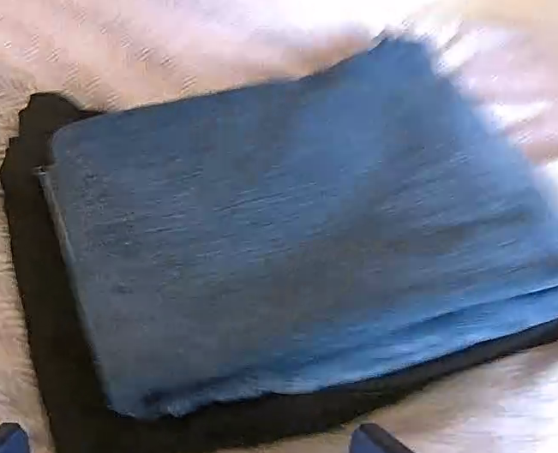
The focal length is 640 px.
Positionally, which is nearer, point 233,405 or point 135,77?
point 233,405

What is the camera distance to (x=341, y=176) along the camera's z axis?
40.4 centimetres

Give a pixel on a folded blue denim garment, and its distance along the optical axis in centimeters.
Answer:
[287, 228], 36.7 centimeters

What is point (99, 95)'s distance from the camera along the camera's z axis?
493mm

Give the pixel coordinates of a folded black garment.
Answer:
(110, 418)

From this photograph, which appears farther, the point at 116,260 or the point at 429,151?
the point at 429,151

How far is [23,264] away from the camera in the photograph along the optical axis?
1.231 feet

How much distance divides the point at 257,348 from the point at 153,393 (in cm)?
5.4

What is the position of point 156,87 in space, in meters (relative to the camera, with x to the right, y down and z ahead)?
(-0.096, -0.113, 0.505)

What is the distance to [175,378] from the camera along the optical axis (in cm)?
29.2

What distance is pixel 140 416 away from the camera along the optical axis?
0.314m

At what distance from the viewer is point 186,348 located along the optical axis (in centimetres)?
30.4

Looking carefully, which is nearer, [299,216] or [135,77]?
[299,216]

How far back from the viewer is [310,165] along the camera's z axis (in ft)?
1.326

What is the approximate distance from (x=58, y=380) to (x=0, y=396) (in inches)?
1.38

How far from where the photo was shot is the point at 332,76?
47.0 centimetres

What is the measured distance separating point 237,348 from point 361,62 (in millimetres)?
275

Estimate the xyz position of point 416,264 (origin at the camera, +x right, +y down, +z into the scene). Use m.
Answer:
(0.077, 0.020, 0.354)

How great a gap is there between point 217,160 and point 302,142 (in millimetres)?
59
